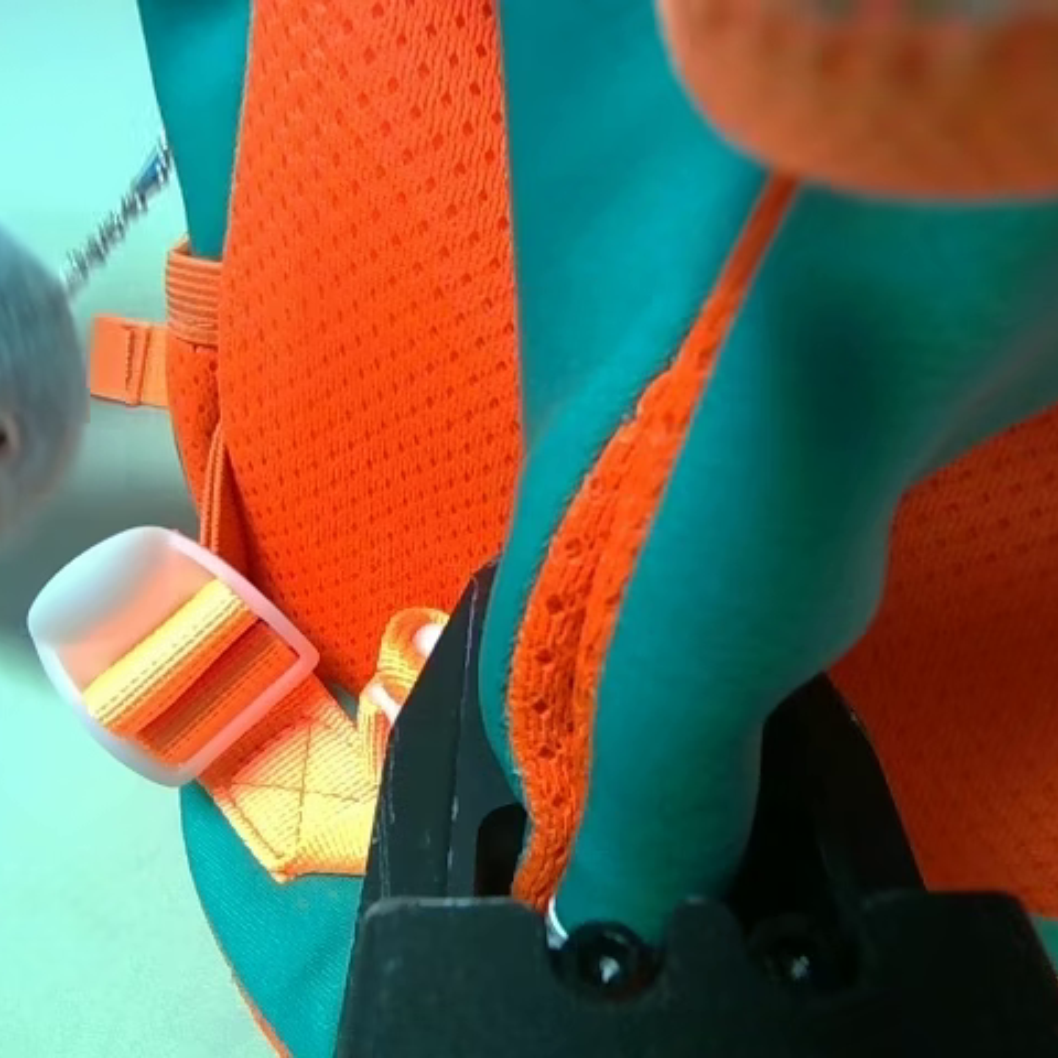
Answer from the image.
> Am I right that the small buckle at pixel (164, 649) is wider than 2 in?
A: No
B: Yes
A
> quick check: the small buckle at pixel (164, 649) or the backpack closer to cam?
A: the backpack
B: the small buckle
A
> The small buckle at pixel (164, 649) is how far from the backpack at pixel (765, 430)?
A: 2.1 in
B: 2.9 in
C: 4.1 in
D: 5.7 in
C
